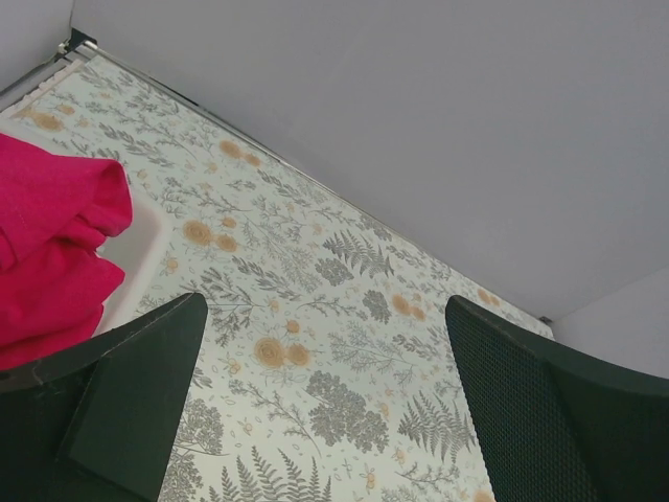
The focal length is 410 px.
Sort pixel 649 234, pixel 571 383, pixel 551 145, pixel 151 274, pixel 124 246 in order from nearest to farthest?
pixel 571 383 → pixel 151 274 → pixel 124 246 → pixel 551 145 → pixel 649 234

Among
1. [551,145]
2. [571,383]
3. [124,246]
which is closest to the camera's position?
[571,383]

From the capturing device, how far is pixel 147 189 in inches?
20.77

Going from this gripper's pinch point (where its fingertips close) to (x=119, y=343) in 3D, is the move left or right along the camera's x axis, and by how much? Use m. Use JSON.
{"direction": "left", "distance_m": 0.047}

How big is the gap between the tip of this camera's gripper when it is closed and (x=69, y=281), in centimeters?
22.8

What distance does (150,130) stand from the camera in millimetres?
593

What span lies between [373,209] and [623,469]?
0.784 metres

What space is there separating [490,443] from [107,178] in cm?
35.0

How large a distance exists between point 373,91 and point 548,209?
1.385ft

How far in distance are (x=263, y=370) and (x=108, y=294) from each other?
218 mm

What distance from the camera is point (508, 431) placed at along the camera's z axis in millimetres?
98

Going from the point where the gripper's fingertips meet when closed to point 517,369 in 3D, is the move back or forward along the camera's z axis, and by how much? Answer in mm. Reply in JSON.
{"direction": "back", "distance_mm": 56}

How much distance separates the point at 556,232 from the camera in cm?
83.8

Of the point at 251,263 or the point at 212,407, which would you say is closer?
the point at 212,407

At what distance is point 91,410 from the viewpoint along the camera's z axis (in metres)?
0.080

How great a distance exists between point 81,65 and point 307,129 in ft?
1.170

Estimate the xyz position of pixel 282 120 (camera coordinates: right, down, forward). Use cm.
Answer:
(-7.7, -23.6, 72.1)

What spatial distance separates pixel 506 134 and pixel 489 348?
0.689 m

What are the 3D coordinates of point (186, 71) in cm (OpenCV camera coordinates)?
(-23.1, -30.3, 67.4)

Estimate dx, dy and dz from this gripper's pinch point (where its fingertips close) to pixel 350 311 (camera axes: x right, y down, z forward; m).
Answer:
(0.038, 0.067, 0.469)

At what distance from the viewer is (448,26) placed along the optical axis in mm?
594

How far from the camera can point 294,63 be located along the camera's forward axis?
25.62 inches

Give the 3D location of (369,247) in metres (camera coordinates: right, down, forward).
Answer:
(0.079, -0.014, 0.748)

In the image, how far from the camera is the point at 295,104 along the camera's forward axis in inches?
27.52

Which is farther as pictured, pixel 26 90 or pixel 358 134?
pixel 358 134

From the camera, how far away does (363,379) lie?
0.554 m
